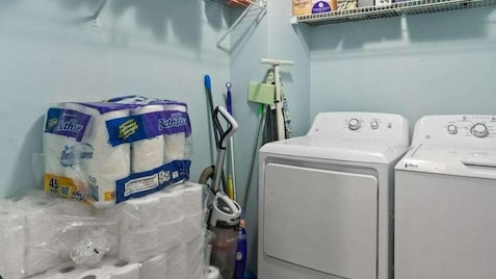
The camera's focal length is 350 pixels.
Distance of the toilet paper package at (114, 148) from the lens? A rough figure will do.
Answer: The estimated depth of the toilet paper package at (114, 148) from the camera is 97 centimetres.
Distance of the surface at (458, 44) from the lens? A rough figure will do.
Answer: The estimated depth of the surface at (458, 44) from the camera is 169 centimetres.
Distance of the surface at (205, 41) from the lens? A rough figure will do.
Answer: The estimated depth of the surface at (205, 41) from the camera is 164 centimetres.
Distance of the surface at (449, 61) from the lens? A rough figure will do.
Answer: The estimated depth of the surface at (449, 61) from the camera is 171 centimetres.
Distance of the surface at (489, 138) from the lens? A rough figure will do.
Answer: The estimated depth of the surface at (489, 138) from the camera is 140 centimetres.
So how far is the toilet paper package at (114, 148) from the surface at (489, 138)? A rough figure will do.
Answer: The toilet paper package at (114, 148) and the surface at (489, 138) sit about 134 centimetres from each other.
